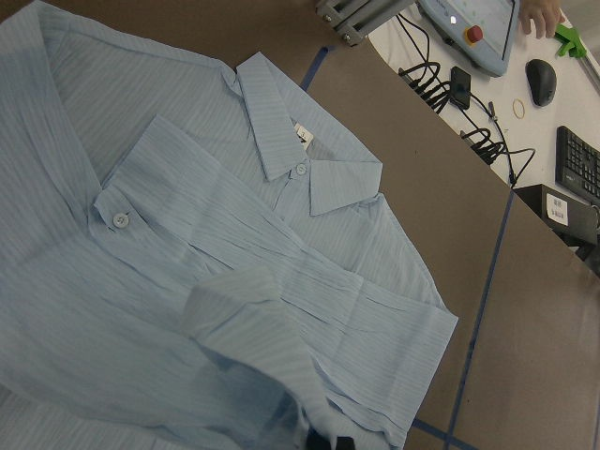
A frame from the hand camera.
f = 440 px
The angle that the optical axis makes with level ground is 56 deg.
